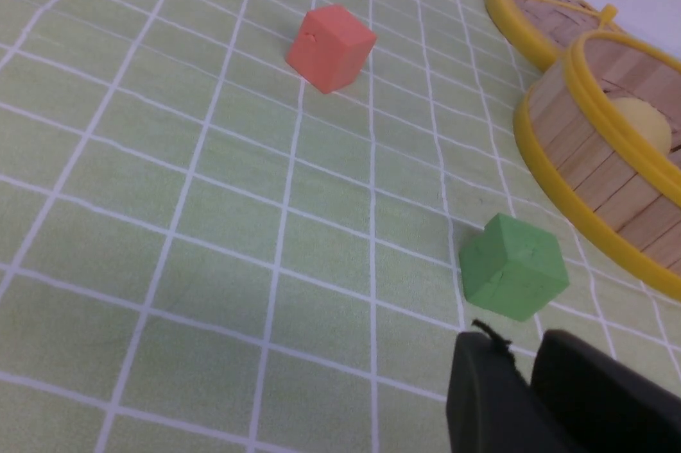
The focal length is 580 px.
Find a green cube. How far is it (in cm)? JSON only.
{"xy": [514, 272], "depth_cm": 27.6}
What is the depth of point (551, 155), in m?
0.394
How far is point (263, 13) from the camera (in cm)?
40.3
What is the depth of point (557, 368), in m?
0.102
